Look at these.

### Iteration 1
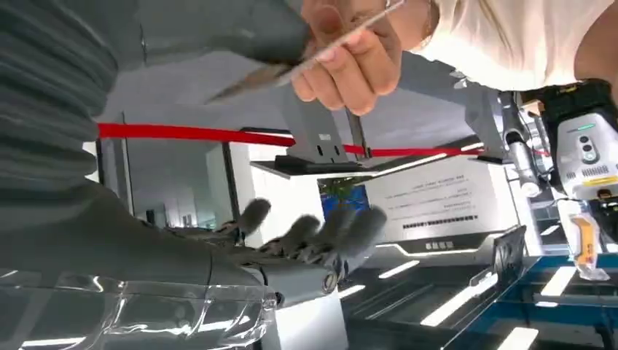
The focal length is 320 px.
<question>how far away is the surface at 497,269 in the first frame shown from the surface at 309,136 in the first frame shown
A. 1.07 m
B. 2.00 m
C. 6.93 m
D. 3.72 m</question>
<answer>D</answer>

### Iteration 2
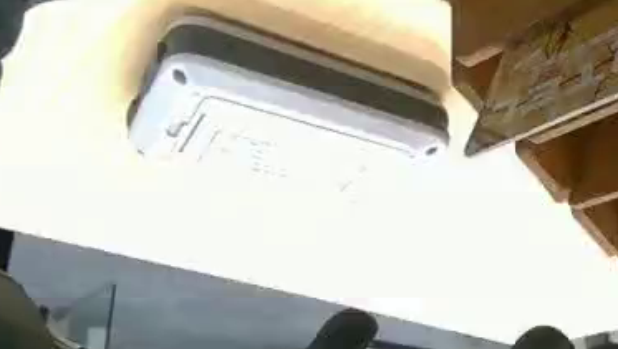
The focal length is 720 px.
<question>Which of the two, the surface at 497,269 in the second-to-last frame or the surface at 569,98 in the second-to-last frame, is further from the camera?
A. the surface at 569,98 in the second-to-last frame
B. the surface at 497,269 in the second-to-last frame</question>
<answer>B</answer>
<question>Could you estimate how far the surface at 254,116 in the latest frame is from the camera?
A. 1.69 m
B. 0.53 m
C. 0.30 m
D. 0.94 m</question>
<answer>C</answer>
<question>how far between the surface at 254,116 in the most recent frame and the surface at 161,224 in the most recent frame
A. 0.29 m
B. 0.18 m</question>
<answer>B</answer>
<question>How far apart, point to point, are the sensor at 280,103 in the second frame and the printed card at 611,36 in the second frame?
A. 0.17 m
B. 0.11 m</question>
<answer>A</answer>
